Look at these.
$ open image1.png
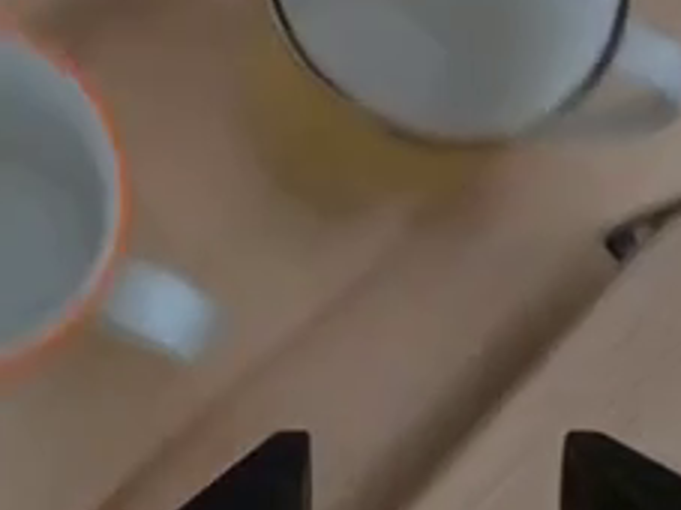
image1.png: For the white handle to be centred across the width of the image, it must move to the right.
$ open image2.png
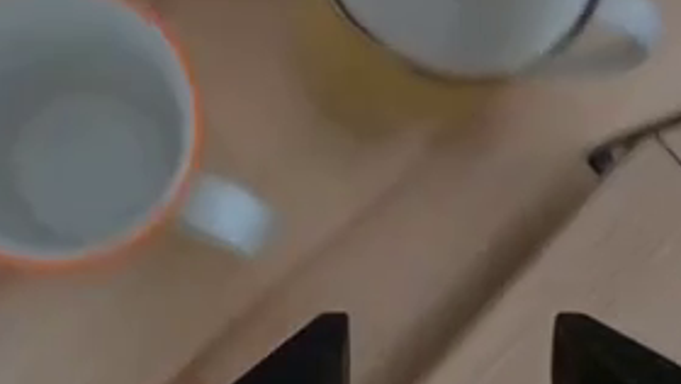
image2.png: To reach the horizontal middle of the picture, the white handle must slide right.
